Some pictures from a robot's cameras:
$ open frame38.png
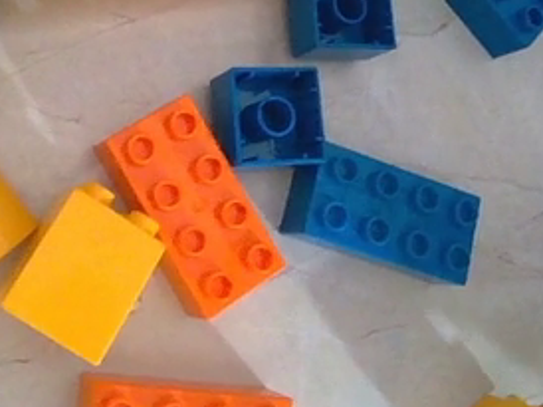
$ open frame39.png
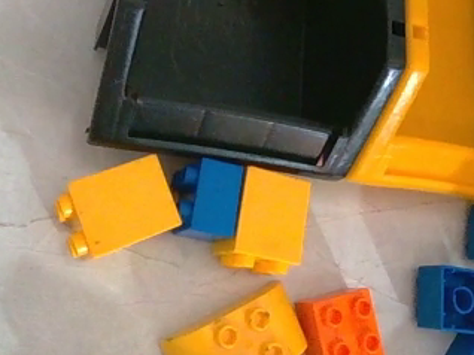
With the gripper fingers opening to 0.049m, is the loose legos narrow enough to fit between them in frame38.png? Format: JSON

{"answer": true}

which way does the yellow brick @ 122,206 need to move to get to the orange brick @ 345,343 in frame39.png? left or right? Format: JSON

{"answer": "right"}

